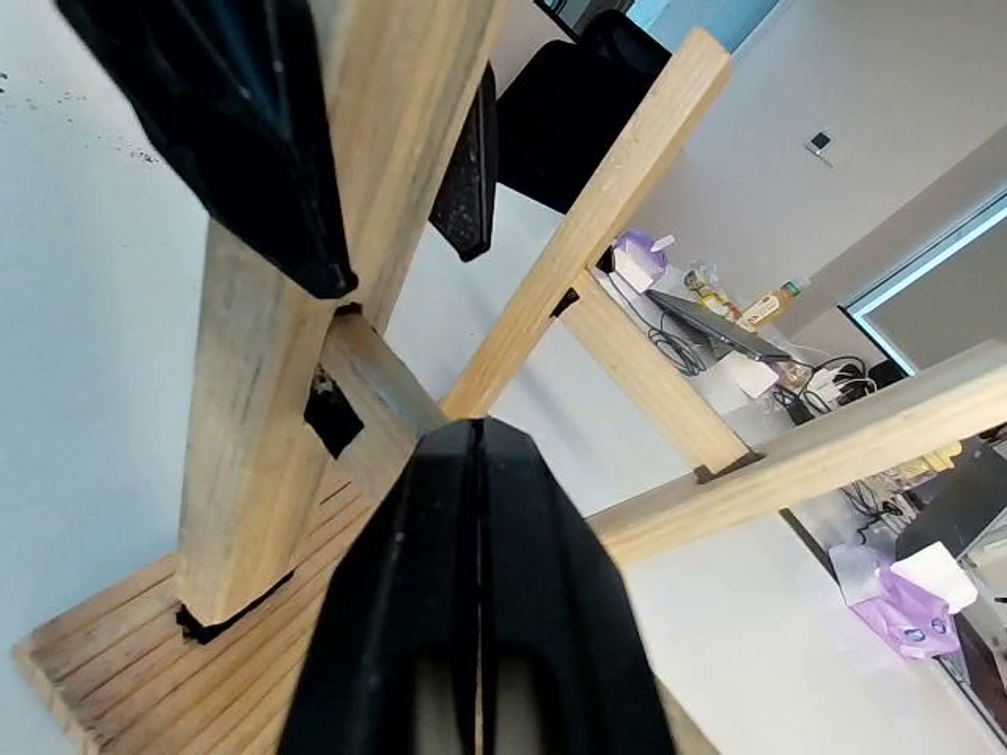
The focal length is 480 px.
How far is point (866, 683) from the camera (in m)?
0.451
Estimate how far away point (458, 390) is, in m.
0.262
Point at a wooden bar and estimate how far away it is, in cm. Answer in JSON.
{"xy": [645, 132], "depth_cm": 18.9}
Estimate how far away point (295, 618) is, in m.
0.180
